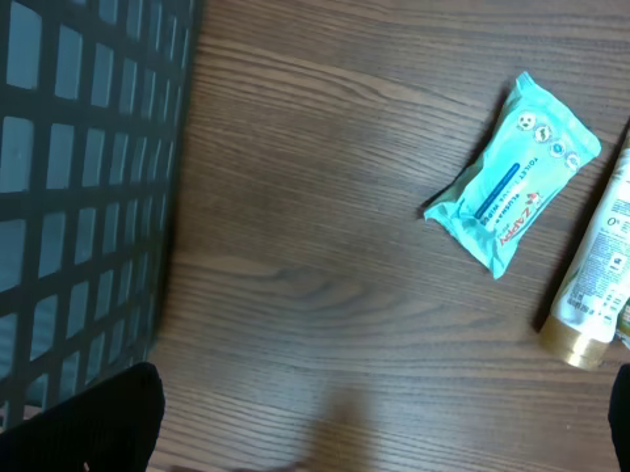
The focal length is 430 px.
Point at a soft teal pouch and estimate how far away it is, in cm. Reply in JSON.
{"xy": [542, 146], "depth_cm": 30.5}
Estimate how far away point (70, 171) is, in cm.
18.1
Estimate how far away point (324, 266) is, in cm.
34.9
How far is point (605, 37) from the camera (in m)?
0.323
